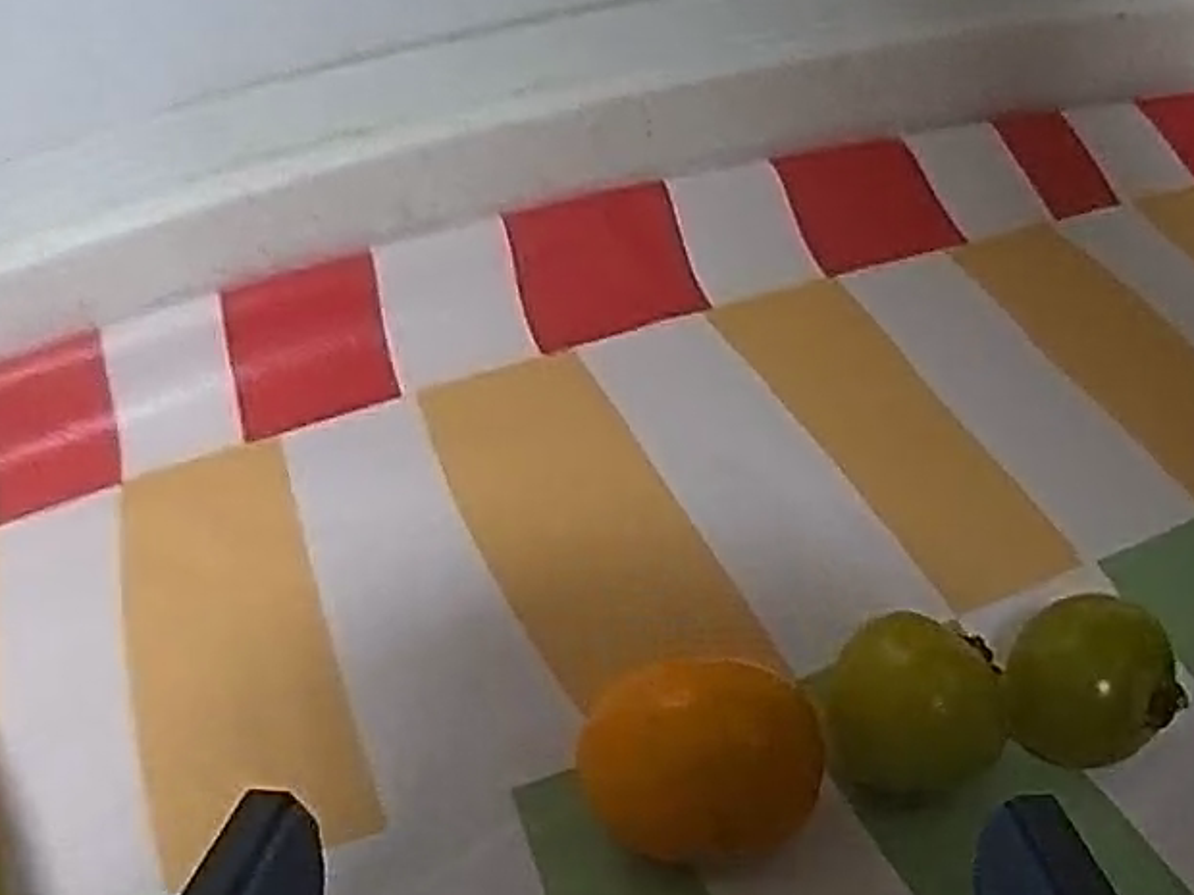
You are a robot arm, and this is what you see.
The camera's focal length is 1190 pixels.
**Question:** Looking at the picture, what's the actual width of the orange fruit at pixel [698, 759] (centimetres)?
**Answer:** 4 centimetres

